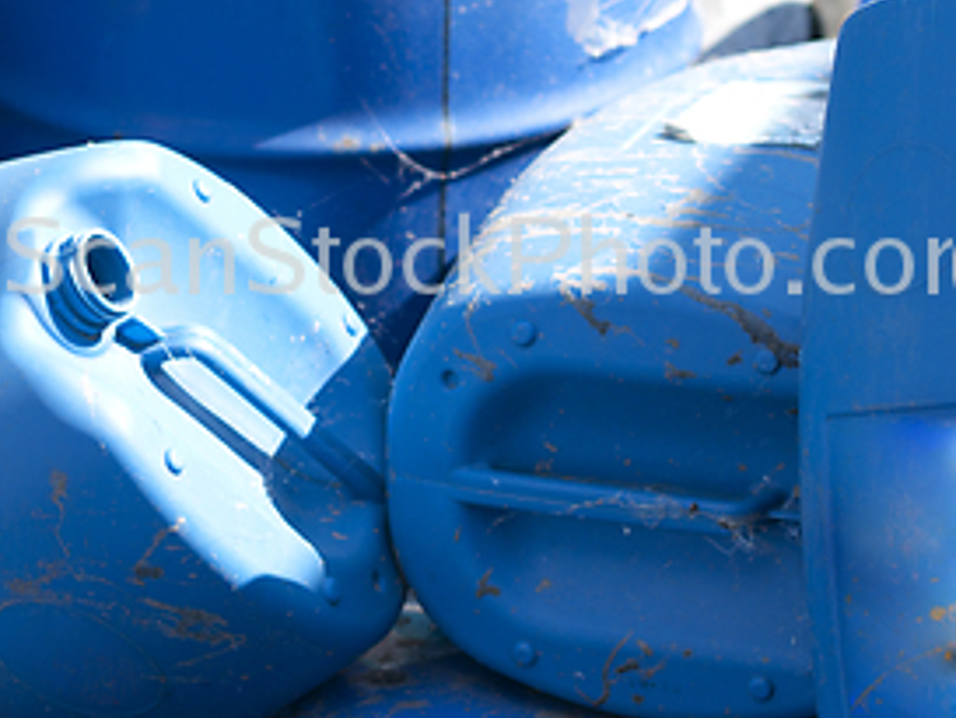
Estimate the blue jerry can at column 628, row 408's real width, not how big it looks in the image.
24 centimeters
